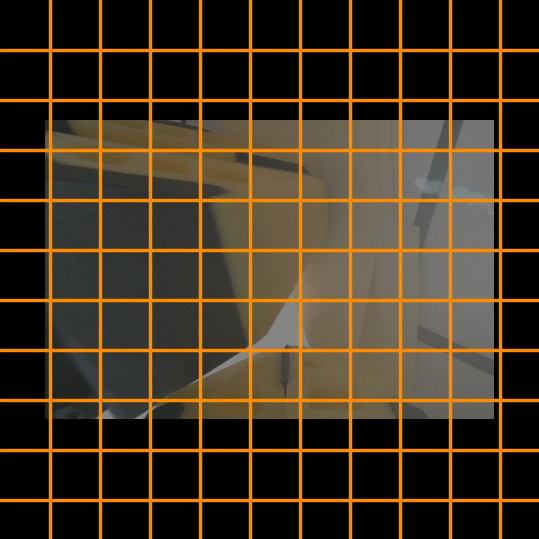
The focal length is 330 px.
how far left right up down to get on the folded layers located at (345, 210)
right 1.7 cm, then up 4.0 cm
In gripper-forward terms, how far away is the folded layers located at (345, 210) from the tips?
1.9 cm
